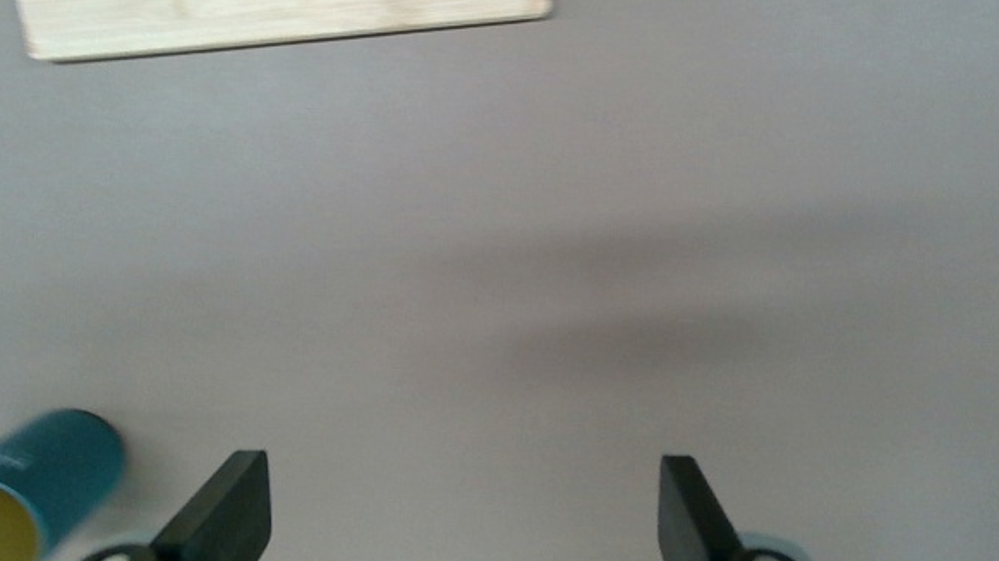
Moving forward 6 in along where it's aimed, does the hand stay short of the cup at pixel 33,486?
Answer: yes
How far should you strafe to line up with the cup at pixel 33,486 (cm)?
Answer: 27.3 cm to the left, more or less.
